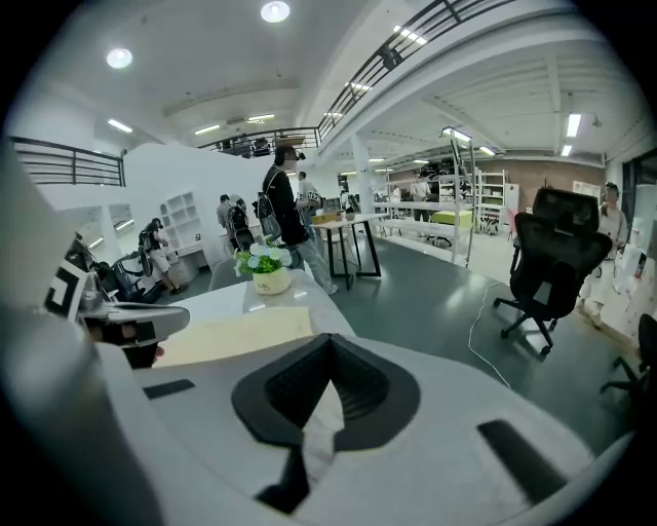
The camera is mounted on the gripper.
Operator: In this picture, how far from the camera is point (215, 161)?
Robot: 2.729m
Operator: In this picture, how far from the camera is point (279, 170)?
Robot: 1.119m
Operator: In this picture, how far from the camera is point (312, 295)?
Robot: 0.455m
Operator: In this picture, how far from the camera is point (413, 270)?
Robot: 1.881m
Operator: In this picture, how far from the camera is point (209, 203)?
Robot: 2.879m
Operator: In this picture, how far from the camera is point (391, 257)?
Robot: 2.377m
